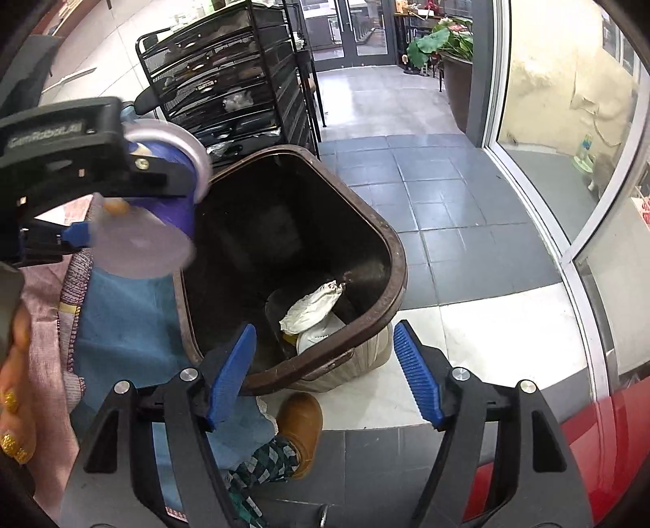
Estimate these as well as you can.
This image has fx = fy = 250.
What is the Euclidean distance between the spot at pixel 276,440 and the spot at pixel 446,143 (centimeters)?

About 148.9 centimeters

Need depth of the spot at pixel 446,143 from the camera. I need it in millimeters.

About 1170 millimeters

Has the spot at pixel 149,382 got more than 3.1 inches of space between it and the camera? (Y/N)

Y

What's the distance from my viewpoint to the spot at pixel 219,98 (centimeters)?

About 50.9 centimeters

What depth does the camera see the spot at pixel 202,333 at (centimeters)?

About 21.5 centimeters

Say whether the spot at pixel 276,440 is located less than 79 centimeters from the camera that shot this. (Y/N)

Y

